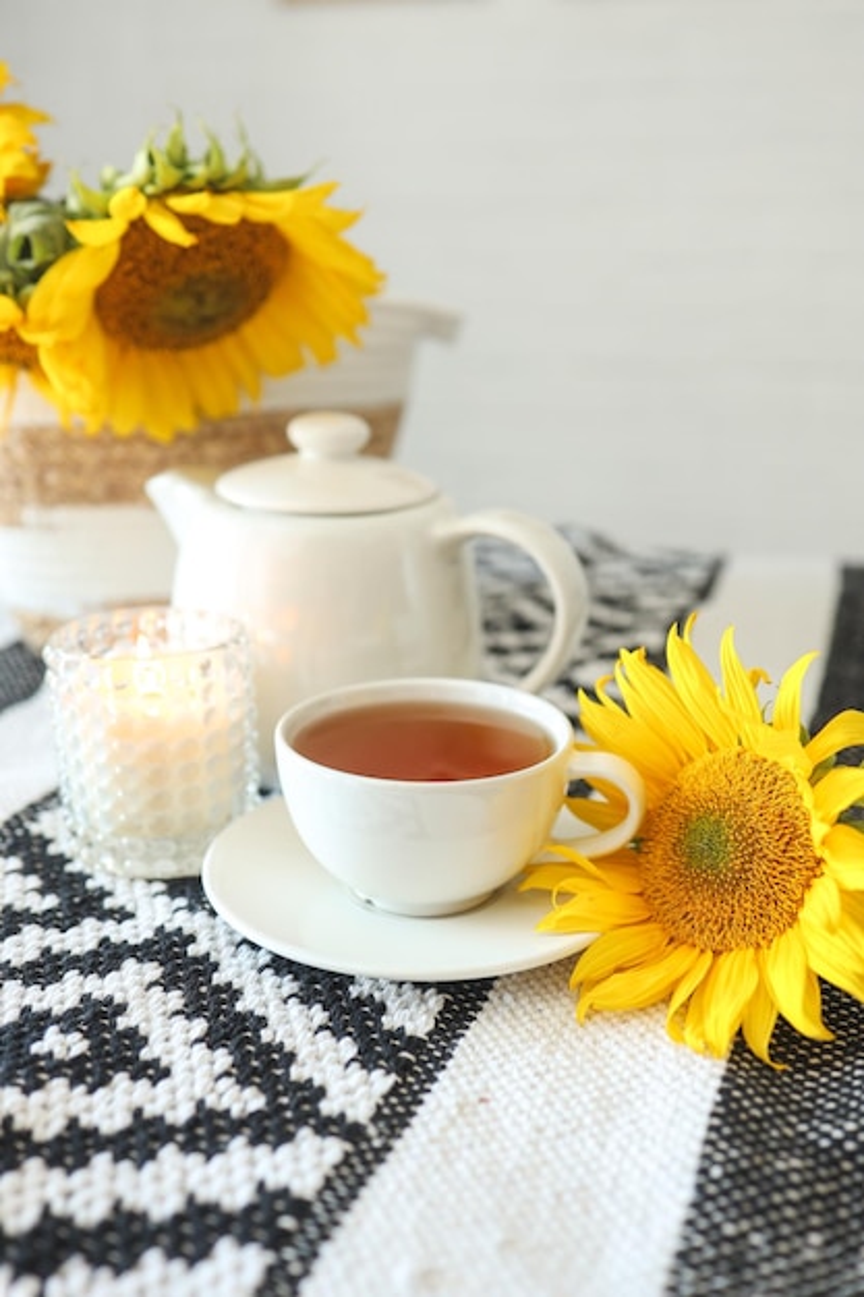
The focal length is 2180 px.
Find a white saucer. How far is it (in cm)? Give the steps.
Location: (359, 933)
Opposite edges: (202, 871), (579, 949)
Apparent span = sqrt((579 - 202)**2 + (949 - 871)**2) = 385 px
Physical span ~ 13.5 cm
Distance from the camera = focal length * physical span / apparent span = 2180 * 13.5 / 385 = 76.4 cm
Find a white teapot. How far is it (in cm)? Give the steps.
Location: (349, 568)
Opposite edges: (154, 502), (585, 618)
Apparent span = sqrt((585 - 154)**2 + (618 - 502)**2) = 446 px
Physical span ~ 18.4 cm
Distance from the camera = focal length * physical span / apparent span = 2180 * 18.4 / 446 = 89.9 cm
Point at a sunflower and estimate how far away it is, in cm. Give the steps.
Location: (193, 293)
Opposite edges: (40, 355), (355, 218)
Apparent span = sqrt((355 - 40)**2 + (355 - 218)**2) = 344 px
Physical span ~ 14.9 cm
Distance from the camera = focal length * physical span / apparent span = 2180 * 14.9 / 344 = 94.4 cm
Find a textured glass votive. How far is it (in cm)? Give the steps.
Location: (152, 736)
Opposite edges: (148, 877), (154, 608)
Apparent span = sqrt((154 - 148)**2 + (877 - 608)**2) = 269 px
Physical span ~ 10.4 cm
Distance from the camera = focal length * physical span / apparent span = 2180 * 10.4 / 269 = 84.3 cm
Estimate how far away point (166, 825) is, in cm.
83.2
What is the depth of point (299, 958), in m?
0.738
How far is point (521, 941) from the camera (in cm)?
74.9
